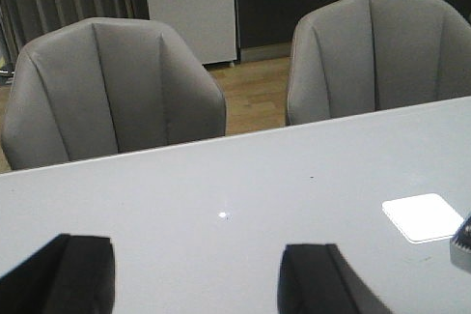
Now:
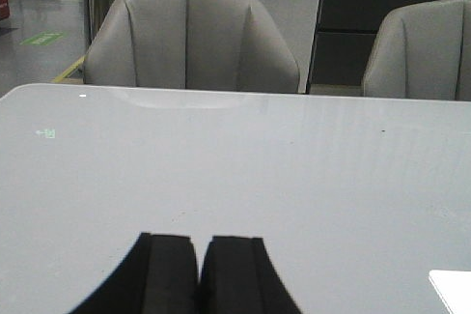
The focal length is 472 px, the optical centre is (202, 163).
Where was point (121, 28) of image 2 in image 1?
[32, 88]
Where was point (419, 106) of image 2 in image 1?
[342, 129]
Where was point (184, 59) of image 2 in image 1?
[106, 100]
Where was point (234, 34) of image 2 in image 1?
[151, 67]
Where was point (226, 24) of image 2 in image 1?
[141, 59]
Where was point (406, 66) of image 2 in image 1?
[325, 74]
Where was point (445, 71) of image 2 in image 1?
[362, 70]
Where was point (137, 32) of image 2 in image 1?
[50, 86]
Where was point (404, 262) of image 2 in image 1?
out of view
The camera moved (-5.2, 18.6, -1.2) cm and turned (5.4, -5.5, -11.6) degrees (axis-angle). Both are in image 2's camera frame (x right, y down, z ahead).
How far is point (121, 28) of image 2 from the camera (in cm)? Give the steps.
In image 1: (32, 88)
Lens distortion: small
With the camera's turn undone = (32, 88) rotated by (-5.4, 5.5, 11.6) degrees = (96, 107)
Disparity in y = 107 - 28 = 79 px
Pixels from centre = 107 - 163 = -56 px
Depth = (focal length × move down - pixels from centre × move ahead) / disparity = (472 × 18.6 - (-56) × (-1.2)) / 79 = (8779.2 - 67.2) / 79 = 8712 / 79 = 110.3 cm
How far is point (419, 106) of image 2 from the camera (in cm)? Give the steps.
In image 1: (342, 129)
Lens distortion: small
With the camera's turn undone = (342, 129) rotated by (-5.4, 5.5, 11.6) degrees = (392, 207)
Disparity in y = 207 - 106 = 101 px
Pixels from centre = 207 - 163 = 44 px
Depth = (focal length × move down - pixels from centre × move ahead) / disparity = (472 × 18.6 - 44 × (-1.2)) / 101 = (8779.2 - (-52.8)) / 101 = 8832 / 101 = 87.4 cm
